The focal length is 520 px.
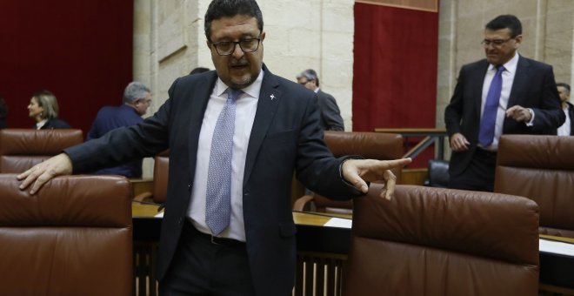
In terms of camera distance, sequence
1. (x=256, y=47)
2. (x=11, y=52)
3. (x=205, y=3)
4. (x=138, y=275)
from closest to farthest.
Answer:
1. (x=256, y=47)
2. (x=138, y=275)
3. (x=205, y=3)
4. (x=11, y=52)

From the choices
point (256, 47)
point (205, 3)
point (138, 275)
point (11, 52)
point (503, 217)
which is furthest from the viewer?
point (11, 52)

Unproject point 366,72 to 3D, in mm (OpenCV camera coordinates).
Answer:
(1013, -958, 6617)

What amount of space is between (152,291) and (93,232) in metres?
0.70

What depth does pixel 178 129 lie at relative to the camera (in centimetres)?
156

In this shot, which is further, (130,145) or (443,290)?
(130,145)

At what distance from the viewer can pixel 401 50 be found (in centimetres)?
684

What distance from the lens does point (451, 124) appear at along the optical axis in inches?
117

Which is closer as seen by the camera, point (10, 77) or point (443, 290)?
point (443, 290)

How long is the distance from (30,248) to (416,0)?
6.32 meters

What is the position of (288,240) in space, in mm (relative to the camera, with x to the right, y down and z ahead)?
(4, 274, 1537)

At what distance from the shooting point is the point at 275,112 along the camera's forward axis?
1.51 metres

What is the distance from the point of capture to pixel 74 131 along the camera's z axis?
3.70m

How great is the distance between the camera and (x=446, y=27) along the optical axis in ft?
23.8

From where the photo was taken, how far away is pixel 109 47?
6.70 meters

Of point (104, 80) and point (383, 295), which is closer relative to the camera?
point (383, 295)

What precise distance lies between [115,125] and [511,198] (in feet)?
11.2

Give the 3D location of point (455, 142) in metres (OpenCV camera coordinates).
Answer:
(0.92, -0.03, 2.84)

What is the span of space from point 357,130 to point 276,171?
527cm

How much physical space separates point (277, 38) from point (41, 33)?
142 inches

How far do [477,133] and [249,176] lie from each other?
1762 mm

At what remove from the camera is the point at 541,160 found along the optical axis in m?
2.25

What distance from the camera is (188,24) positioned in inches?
171
